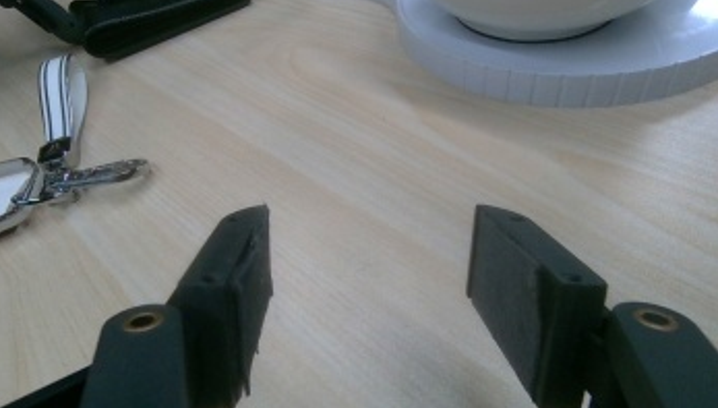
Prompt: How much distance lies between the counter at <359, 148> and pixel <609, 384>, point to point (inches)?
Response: around 5.5 in

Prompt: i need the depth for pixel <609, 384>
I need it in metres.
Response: around 0.068 m

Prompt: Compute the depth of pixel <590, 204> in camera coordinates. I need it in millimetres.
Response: around 157 mm

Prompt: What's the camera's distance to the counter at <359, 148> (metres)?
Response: around 0.192 m

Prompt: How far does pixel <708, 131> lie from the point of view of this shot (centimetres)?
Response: around 17.1 cm

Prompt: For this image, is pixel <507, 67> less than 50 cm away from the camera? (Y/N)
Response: Y

